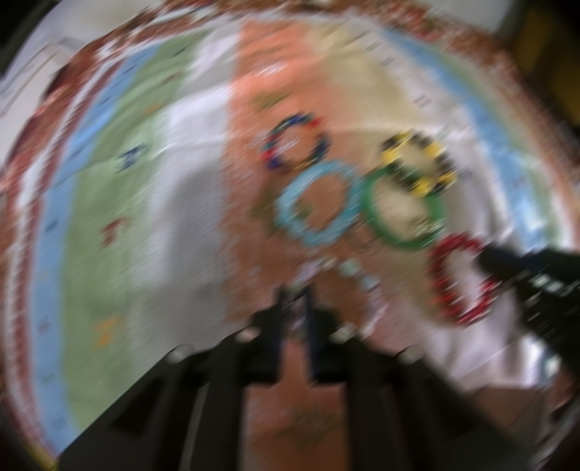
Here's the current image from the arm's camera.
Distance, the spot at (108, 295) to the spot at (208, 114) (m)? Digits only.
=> 0.188
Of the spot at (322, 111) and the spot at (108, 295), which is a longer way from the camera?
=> spot at (322, 111)
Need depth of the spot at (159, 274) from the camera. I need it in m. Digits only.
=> 0.131
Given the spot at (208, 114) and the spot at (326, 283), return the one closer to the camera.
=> spot at (326, 283)
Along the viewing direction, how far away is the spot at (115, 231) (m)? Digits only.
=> 0.140
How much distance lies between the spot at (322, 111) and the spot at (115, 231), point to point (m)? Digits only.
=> 0.216
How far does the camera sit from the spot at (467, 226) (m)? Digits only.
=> 0.156
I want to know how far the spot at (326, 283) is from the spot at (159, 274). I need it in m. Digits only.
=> 0.112
